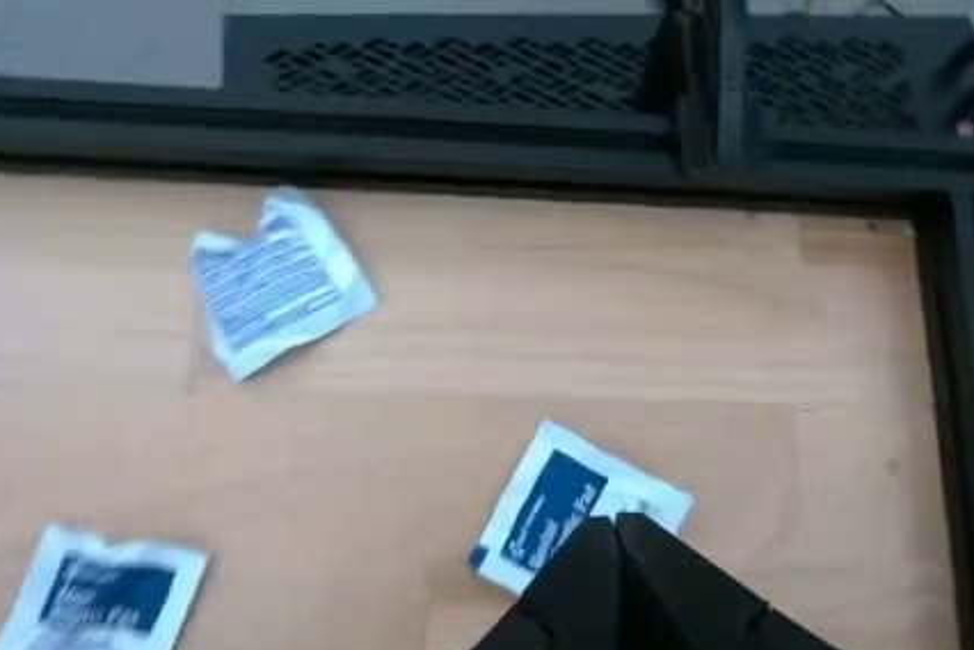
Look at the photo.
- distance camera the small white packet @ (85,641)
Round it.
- 19 centimetres
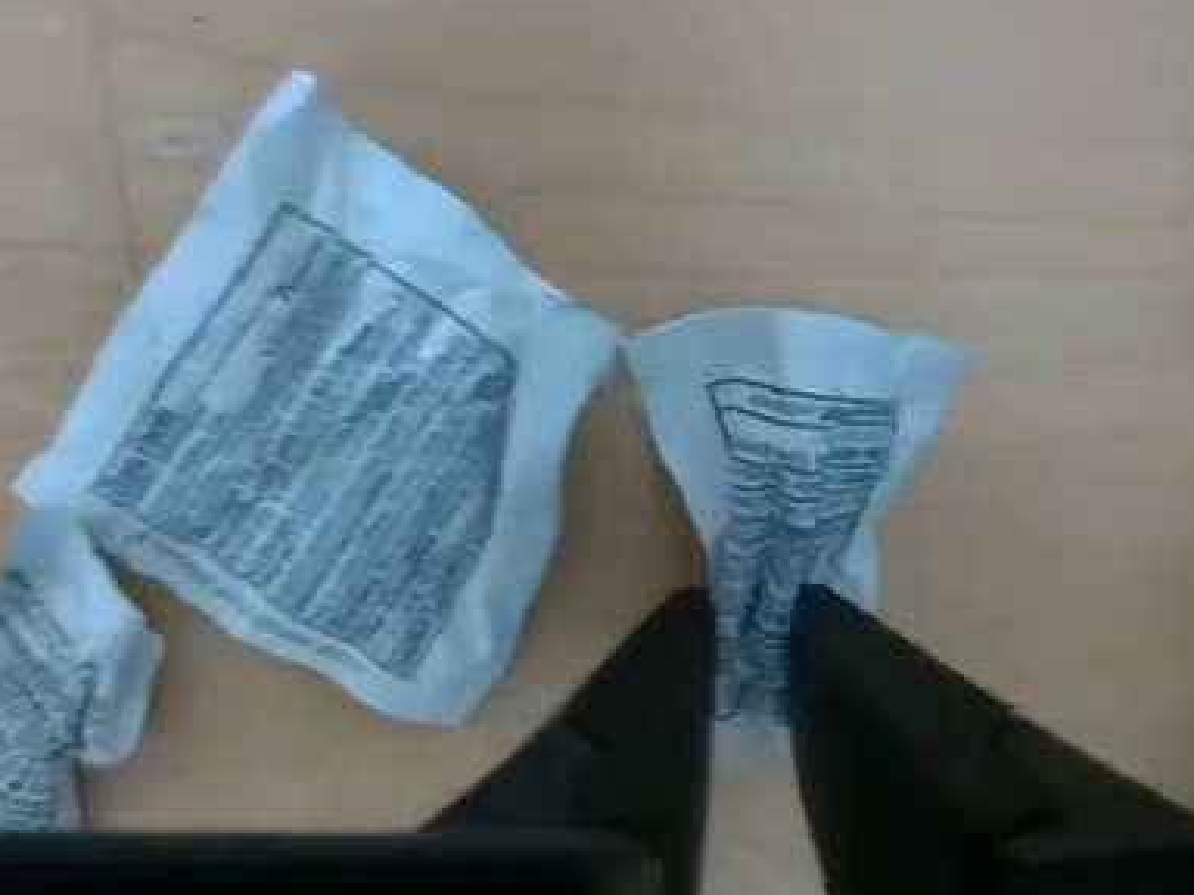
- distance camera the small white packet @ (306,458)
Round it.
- 10 centimetres
